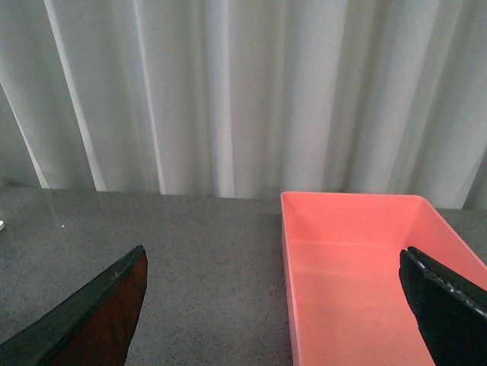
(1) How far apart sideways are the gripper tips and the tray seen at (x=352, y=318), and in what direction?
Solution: right 14.1 cm
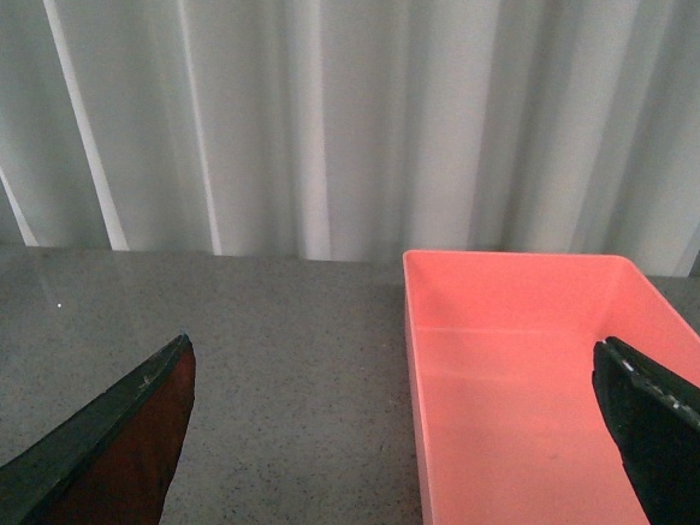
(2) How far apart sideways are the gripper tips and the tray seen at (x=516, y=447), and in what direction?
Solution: right 14.0 cm
